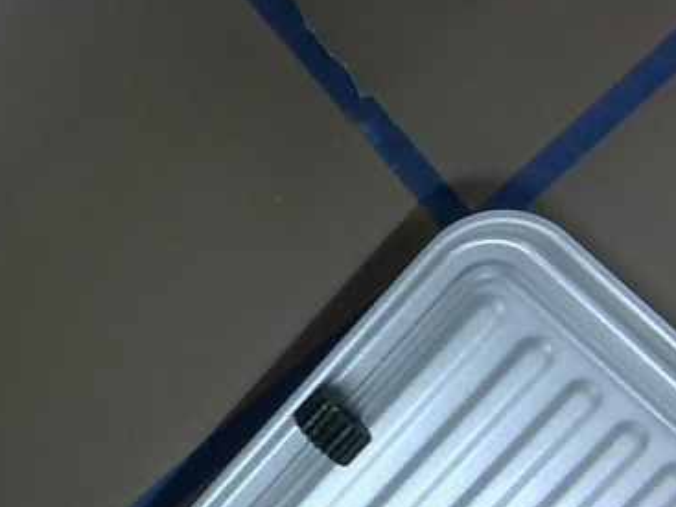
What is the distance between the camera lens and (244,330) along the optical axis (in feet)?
0.861

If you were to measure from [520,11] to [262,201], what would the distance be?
9.4 cm

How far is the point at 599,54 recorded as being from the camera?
0.867 feet

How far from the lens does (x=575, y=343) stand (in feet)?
0.875

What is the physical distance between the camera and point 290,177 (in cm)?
26.1

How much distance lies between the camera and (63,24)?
0.835 feet

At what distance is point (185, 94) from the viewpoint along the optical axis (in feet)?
0.845

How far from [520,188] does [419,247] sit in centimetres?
3.5

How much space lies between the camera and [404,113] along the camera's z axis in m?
0.262

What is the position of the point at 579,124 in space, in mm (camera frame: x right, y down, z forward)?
(72, -38, 265)

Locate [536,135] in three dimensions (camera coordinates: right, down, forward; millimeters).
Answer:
(59, -35, 264)

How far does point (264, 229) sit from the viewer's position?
261 mm

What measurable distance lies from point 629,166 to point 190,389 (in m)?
0.149

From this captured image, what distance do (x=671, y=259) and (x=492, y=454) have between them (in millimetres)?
81

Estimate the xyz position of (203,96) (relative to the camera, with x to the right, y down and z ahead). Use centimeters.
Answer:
(-4.0, -4.7, 25.8)

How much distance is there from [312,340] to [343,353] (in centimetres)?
1.6

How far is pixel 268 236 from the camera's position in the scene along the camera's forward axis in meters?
0.261

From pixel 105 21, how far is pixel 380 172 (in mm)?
93
